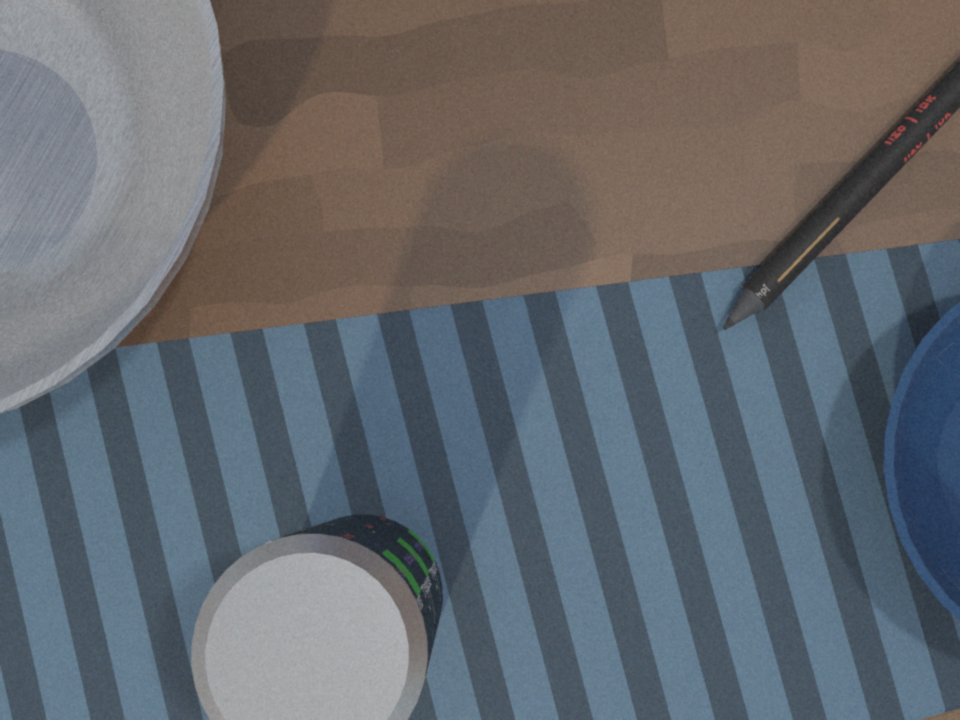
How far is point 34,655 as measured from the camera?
1.303 feet

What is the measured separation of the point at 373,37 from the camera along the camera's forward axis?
41.6 centimetres

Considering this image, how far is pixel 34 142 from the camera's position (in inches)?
16.07

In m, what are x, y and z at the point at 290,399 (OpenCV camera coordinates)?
(-0.064, 0.013, 0.405)

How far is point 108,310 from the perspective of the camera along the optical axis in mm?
379

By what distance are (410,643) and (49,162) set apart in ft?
0.76

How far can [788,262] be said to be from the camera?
0.40 metres

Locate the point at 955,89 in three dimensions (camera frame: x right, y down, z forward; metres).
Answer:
(0.160, -0.091, 0.404)

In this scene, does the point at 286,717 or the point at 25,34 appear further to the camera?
the point at 25,34

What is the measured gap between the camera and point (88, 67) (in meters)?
0.41

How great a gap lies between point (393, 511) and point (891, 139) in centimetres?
20.8

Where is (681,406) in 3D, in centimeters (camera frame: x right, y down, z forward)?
(6.8, 1.6, 40.5)

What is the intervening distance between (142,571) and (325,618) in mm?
155

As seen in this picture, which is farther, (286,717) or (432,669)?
(432,669)

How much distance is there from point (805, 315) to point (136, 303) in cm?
21.9

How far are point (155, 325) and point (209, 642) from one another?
0.17 m

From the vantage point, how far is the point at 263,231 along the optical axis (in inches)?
16.13

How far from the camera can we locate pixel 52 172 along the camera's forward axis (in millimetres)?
407

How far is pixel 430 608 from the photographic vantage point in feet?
1.00

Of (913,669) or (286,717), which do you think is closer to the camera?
(286,717)

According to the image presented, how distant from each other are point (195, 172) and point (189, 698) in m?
0.17
